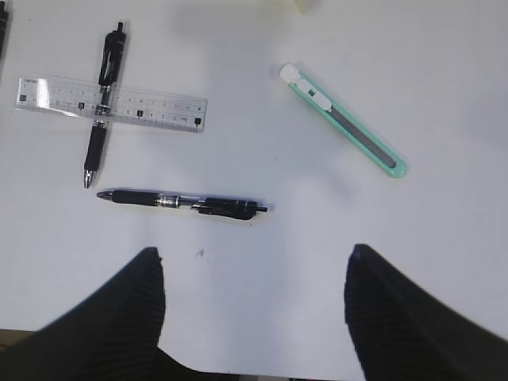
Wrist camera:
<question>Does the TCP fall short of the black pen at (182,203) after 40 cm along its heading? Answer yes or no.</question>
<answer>No.</answer>
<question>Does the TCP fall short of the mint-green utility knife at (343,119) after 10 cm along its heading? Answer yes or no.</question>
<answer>Yes.</answer>
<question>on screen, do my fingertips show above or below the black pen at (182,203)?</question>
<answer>Below.</answer>
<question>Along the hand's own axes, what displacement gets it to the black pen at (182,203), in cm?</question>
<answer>Left 5.5 cm, down 8.3 cm and forward 18.9 cm.</answer>
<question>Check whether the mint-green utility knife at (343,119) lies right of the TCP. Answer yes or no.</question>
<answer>Yes.</answer>
